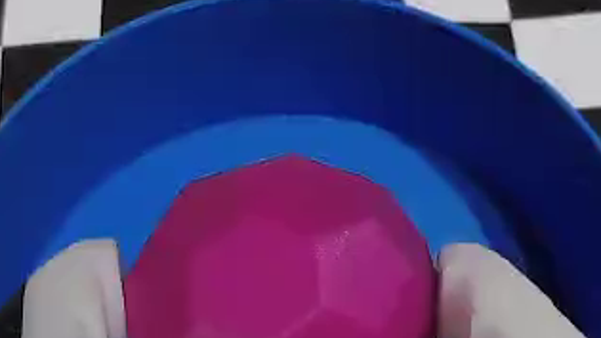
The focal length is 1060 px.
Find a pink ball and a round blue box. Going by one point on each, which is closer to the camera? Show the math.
Pink ball: pixel (281, 308), depth ≈ 11.5 cm
Round blue box: pixel (227, 60), depth ≈ 16.9 cm
Compare the depths: 11.5 < 16.9
Closer: pink ball
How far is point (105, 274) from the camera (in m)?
0.120
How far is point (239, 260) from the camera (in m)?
0.119
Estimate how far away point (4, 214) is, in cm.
15.2
